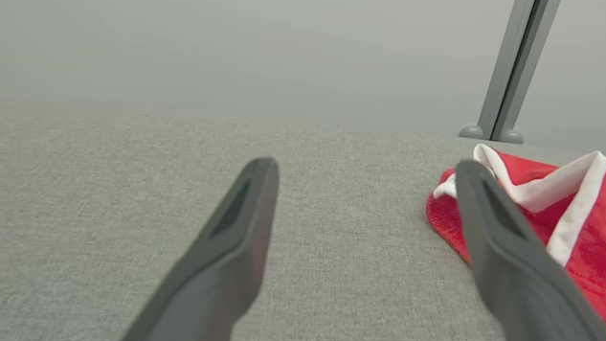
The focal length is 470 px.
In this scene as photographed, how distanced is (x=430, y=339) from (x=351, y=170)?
16.2cm

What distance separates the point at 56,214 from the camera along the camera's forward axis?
0.318 m

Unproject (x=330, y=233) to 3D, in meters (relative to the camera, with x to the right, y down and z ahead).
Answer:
(0.019, 0.040, 0.307)

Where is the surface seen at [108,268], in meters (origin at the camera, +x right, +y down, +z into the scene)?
(-0.104, 0.053, 0.279)

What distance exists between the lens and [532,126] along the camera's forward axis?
28.82 inches

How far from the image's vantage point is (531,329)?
64 millimetres

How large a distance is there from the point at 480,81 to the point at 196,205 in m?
0.532

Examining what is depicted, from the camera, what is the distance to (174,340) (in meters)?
0.069

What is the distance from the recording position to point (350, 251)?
11.56 inches

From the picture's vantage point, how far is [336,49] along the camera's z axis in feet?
2.285

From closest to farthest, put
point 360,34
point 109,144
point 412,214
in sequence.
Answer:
1. point 412,214
2. point 109,144
3. point 360,34

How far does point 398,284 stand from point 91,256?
17.3 cm

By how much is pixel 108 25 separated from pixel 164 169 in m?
0.450

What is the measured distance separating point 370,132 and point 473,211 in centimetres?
35.6

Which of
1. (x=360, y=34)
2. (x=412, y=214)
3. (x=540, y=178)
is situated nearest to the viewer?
(x=540, y=178)

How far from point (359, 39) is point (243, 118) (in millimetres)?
304

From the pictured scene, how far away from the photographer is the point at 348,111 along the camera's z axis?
74.8 cm

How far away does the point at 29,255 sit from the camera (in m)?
0.286

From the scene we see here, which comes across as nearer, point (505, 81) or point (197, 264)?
point (197, 264)

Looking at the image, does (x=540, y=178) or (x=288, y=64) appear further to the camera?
(x=288, y=64)

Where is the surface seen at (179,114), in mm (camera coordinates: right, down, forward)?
(-110, -52, 451)

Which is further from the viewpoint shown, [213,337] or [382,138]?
[382,138]

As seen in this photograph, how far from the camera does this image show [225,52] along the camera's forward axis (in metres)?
0.722
